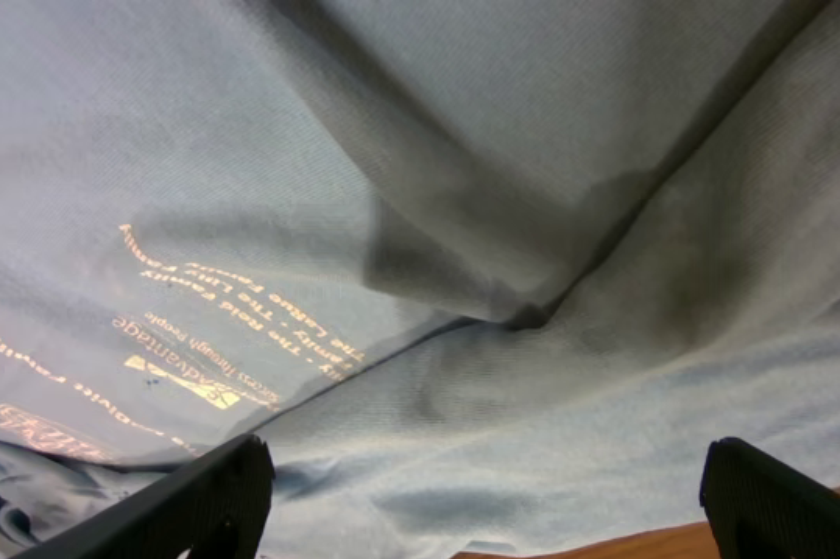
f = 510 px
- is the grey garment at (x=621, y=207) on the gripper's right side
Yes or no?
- yes
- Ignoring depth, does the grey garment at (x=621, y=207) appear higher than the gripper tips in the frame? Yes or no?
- yes
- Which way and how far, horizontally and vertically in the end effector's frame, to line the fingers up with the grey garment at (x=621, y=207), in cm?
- right by 3.0 cm and up by 3.9 cm
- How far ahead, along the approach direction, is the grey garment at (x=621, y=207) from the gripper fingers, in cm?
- 3.7 cm
